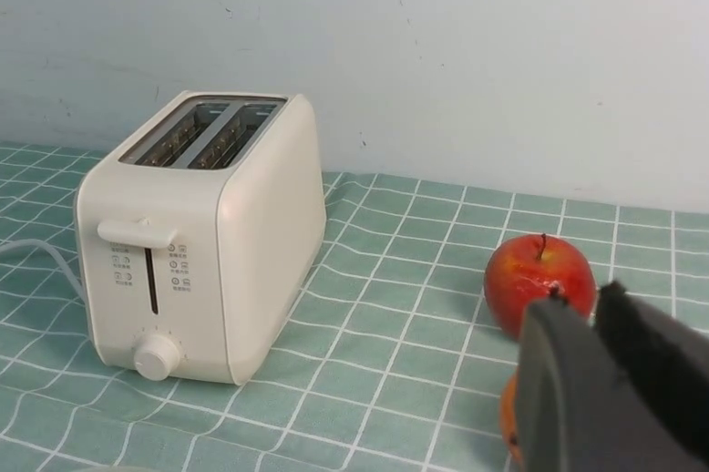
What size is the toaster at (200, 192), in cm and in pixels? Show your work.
True size ≈ 24.3 cm
Endpoints: (200, 92), (200, 379)
Size in the image = 379 - 92 = 287 px
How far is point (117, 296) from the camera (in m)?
0.599
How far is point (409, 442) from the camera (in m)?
0.562
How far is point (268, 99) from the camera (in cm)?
71.2
